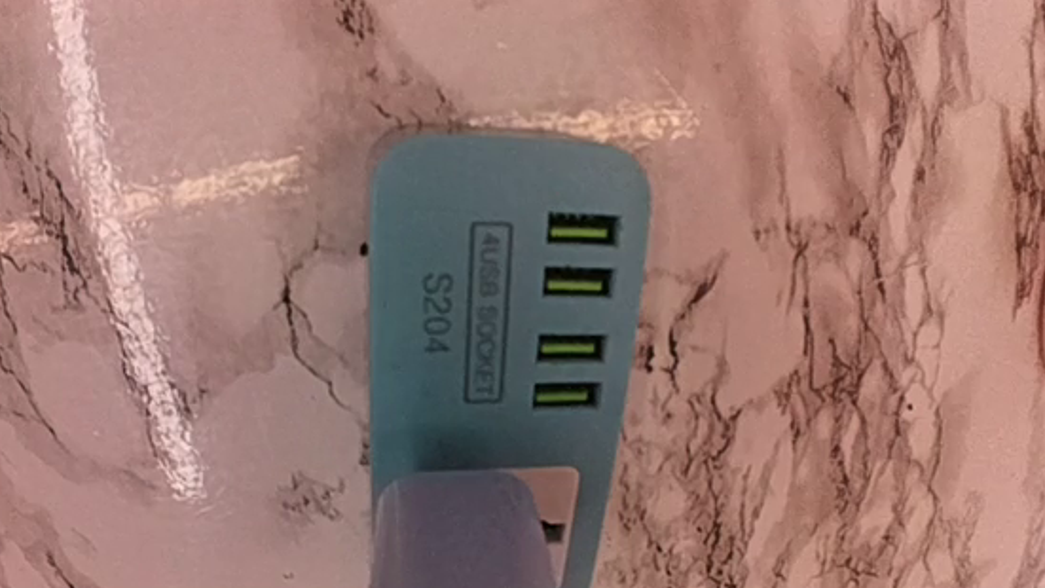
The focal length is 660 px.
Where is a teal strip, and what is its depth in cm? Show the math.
Pixel: (495, 334)
Edges: (370, 361), (624, 394)
Span in the image = sqrt((624 - 370)^2 + (394 - 361)^2) = 256 px
True span ≈ 4.8 cm
Distance from the camera = focal length * true span / span in the image = 660 * 4.8 / 256 = 12.4 cm
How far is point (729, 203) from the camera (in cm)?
14.0
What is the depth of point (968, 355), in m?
0.168
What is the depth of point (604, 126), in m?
0.131
